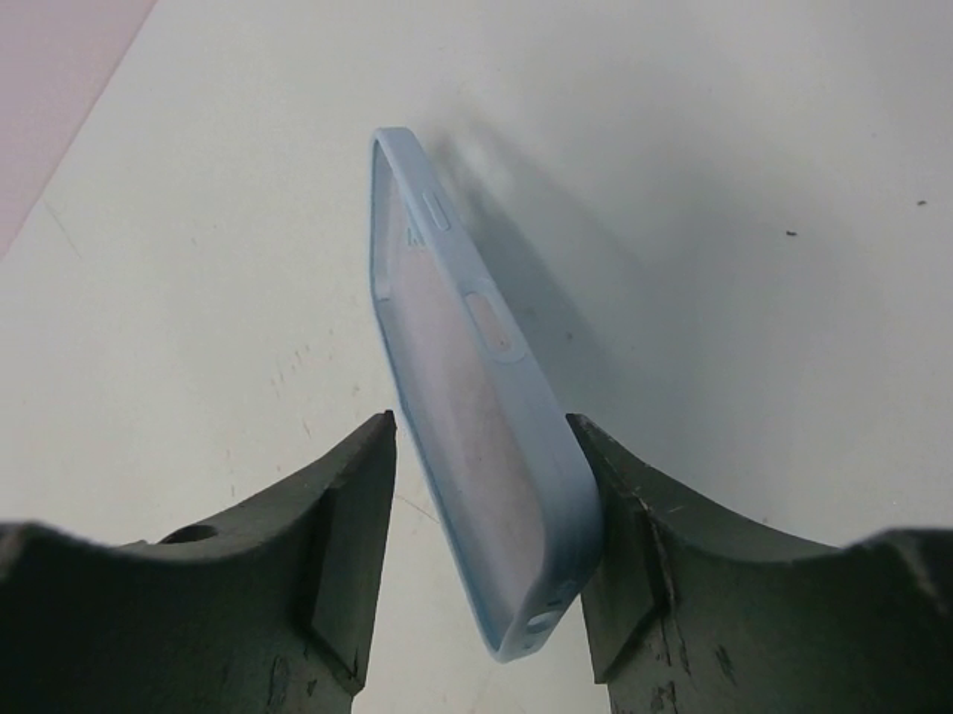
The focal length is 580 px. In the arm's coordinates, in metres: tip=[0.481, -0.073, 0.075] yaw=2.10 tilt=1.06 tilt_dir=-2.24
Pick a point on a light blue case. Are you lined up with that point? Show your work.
Light blue case: pixel (551, 527)
Where the gripper would land, going straight down: (571, 419)
Error right in the image ~ 0.036 m (measured in the arm's xy plane; from this camera angle, the point appears left of the landing spot)
Error up in the image ~ -0.016 m
Image right, in the arm's axes = (cos(yaw), sin(yaw)) = (cos(2.10), sin(2.10)) = (-0.505, 0.863)
Image up, in the arm's axes = (-sin(yaw), cos(yaw)) = (-0.863, -0.505)
Move = error right * image right + error up * image up = 0.036 * (-0.505, 0.863) + (-0.016) * (-0.863, -0.505) = (-0.004, 0.039) m
New position = tip + move = (0.481, -0.073) + (-0.004, 0.039) = (0.477, -0.034) m
Length of the move = sqrt((-0.004)**2 + 0.039**2) = 0.039 m
Lined up (within 0.02 m)? 0.039 >= 0.02, so no
